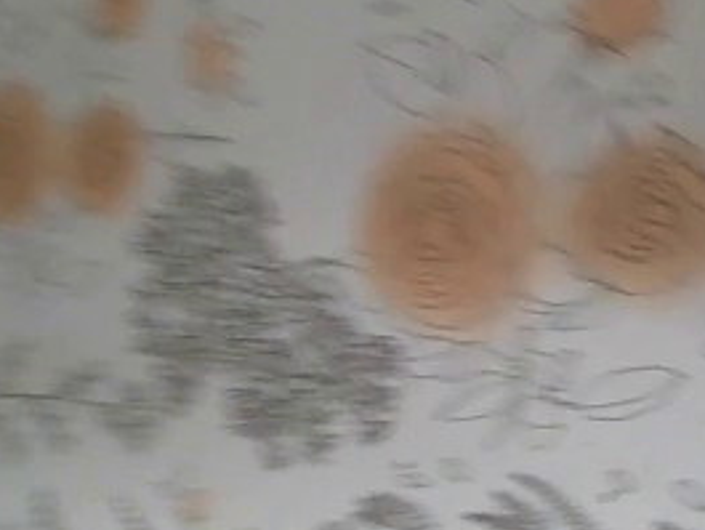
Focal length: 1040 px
Operator: does the camera sit more than 30 centimetres from the surface at <567, 363>
Answer yes or no.
Robot: no
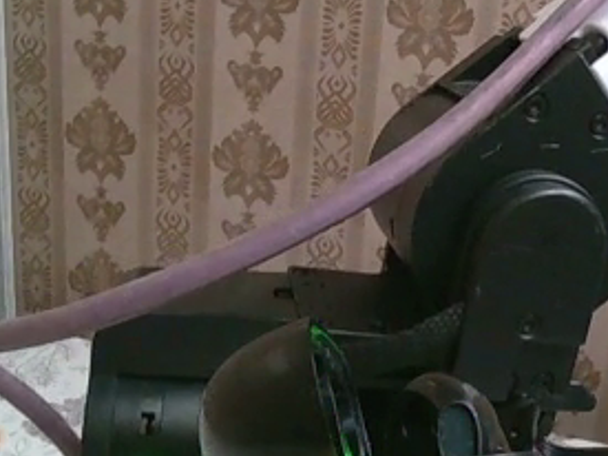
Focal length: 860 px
Operator: does the camera sit more than 4.1 centimetres from the surface at <288, 419>
Answer yes or no.
Robot: yes
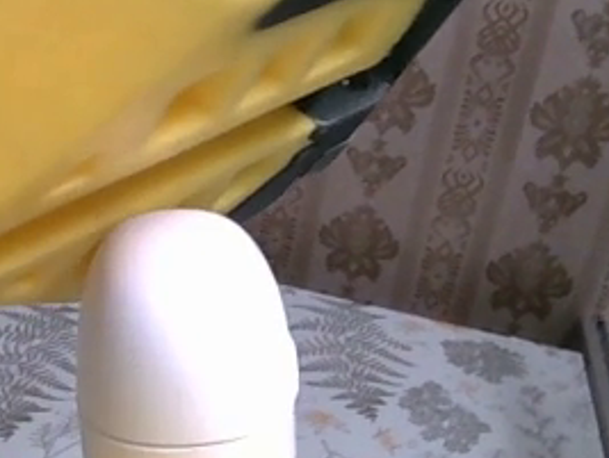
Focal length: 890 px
Operator: does the camera sit more than 30 centimetres from the surface at <471, 427>
Answer yes or no.
Robot: yes
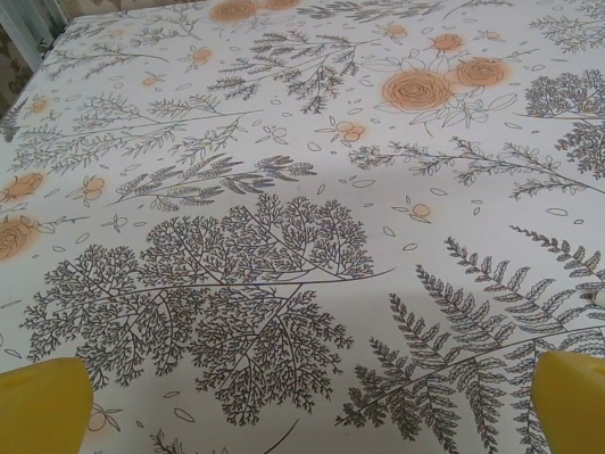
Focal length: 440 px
Operator: does the camera sit more than 10 centimetres from the surface at <133, 431>
Answer yes or no.
Robot: yes
